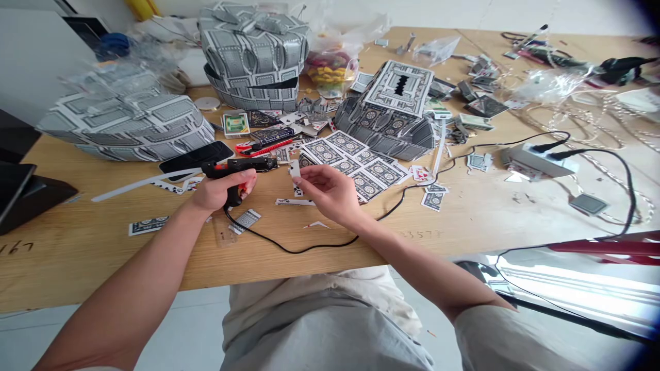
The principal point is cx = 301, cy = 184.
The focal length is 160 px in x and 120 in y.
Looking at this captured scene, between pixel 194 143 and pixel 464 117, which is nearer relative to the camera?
pixel 194 143

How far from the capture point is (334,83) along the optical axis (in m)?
0.481

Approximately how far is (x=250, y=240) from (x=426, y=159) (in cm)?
48.4

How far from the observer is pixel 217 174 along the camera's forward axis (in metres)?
0.223

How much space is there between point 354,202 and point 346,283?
0.280m

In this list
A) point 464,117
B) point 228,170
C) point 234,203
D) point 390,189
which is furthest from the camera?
point 464,117

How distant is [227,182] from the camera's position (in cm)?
21.7

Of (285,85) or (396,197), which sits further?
(285,85)

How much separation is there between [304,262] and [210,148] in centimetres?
40.1

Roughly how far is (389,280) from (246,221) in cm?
41.7

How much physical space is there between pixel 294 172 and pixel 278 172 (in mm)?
110

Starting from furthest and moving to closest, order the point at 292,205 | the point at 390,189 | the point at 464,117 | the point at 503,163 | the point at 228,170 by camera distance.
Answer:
the point at 464,117, the point at 503,163, the point at 390,189, the point at 292,205, the point at 228,170

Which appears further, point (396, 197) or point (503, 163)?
point (503, 163)

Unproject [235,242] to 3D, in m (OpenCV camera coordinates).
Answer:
(-0.119, 0.138, 0.291)

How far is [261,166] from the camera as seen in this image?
236 millimetres

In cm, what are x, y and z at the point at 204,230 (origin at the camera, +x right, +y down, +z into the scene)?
(-18.1, 11.2, 30.1)

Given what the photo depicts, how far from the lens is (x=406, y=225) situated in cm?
33.1

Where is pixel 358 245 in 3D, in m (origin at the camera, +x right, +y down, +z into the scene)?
(0.108, 0.154, 0.308)

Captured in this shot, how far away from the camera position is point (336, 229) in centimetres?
31.2

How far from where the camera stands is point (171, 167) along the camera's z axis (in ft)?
1.221

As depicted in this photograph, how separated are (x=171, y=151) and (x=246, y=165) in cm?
23.0

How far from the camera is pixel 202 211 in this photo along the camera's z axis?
9.67 inches

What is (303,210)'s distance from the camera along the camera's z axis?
0.326m
